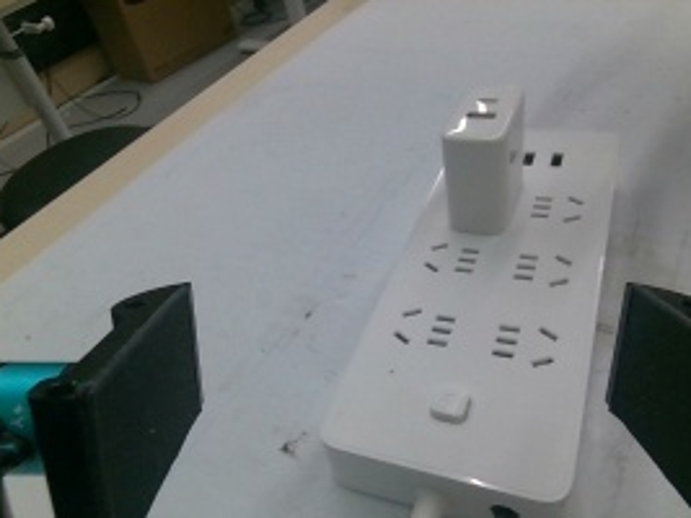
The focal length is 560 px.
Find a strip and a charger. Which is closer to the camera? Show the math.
Strip: pixel (493, 350), depth ≈ 21.0 cm
Charger: pixel (482, 159), depth ≈ 23.2 cm
Comparison: 21.0 < 23.2
Closer to the camera: strip
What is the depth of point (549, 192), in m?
0.271
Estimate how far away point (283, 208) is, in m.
0.356
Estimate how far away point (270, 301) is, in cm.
29.6
